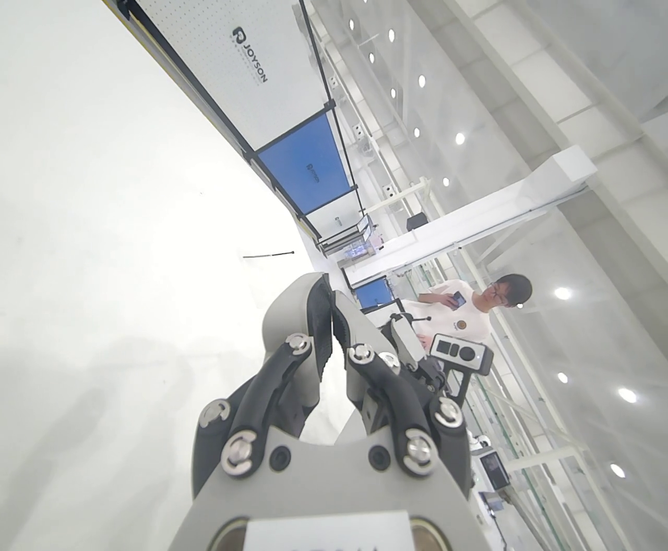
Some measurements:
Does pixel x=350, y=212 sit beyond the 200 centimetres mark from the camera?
yep
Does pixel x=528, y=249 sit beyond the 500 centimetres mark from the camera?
nope
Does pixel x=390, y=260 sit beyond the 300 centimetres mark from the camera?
yep
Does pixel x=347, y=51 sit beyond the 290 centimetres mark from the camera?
yep
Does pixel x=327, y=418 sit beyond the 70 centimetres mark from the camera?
nope
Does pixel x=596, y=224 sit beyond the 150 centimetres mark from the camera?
yep
